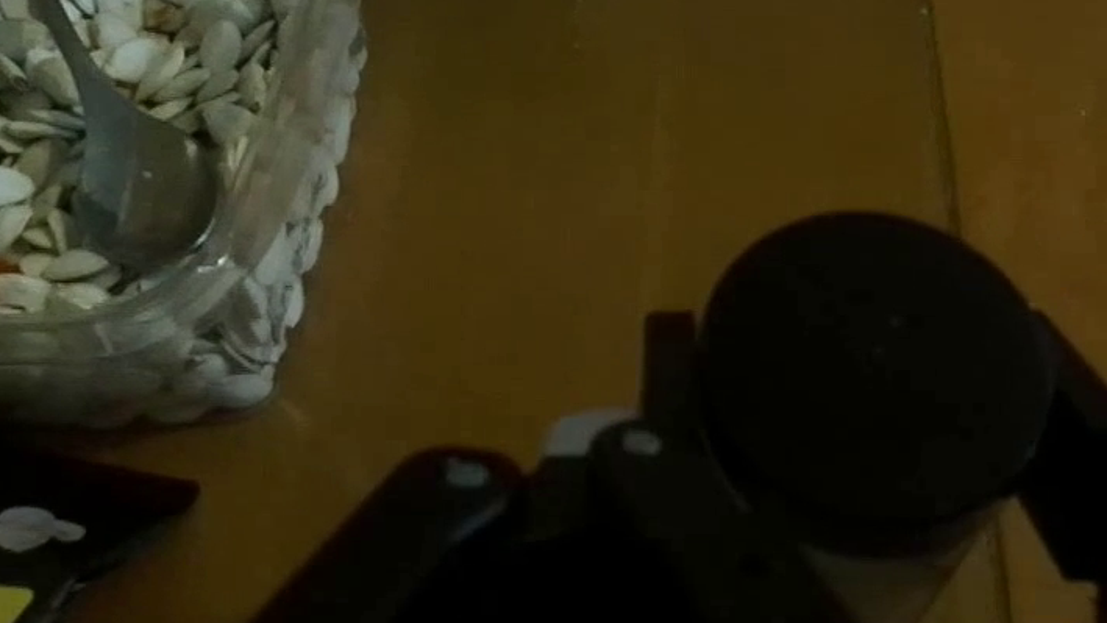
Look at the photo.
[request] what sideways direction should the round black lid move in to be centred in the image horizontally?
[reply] left
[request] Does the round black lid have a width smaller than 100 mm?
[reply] yes
